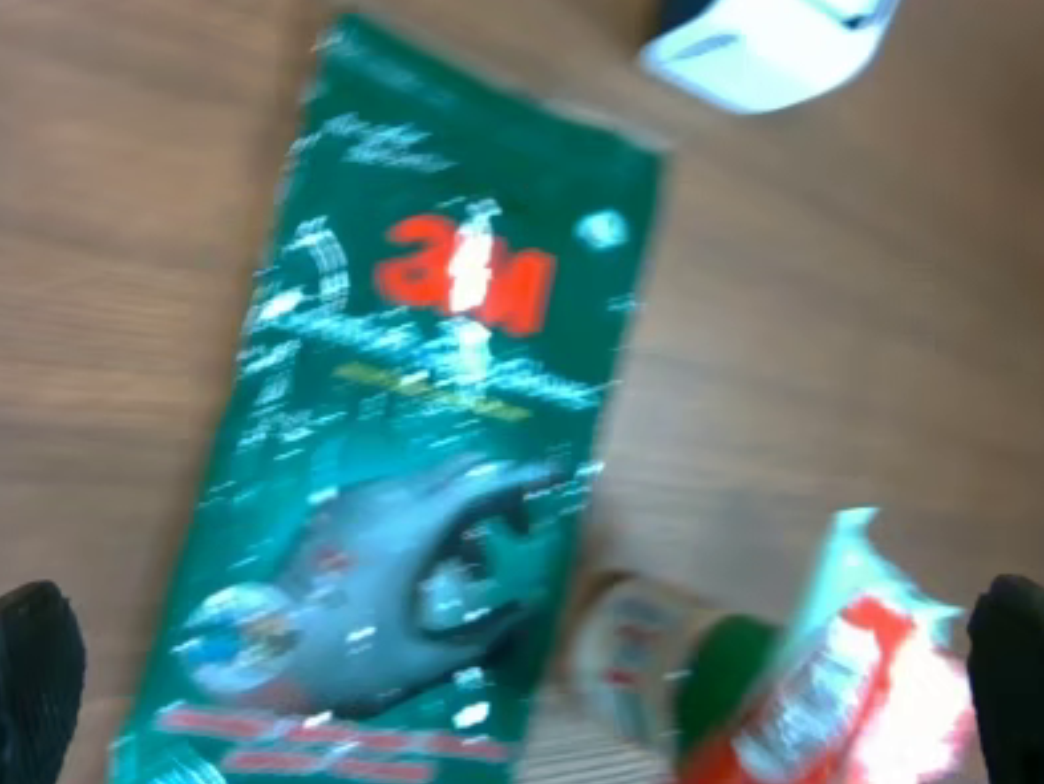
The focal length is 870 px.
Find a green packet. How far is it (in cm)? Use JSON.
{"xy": [365, 591], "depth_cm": 28.3}
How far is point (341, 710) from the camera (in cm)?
28.0
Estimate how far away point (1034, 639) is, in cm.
8.1
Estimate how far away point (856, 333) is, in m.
0.49
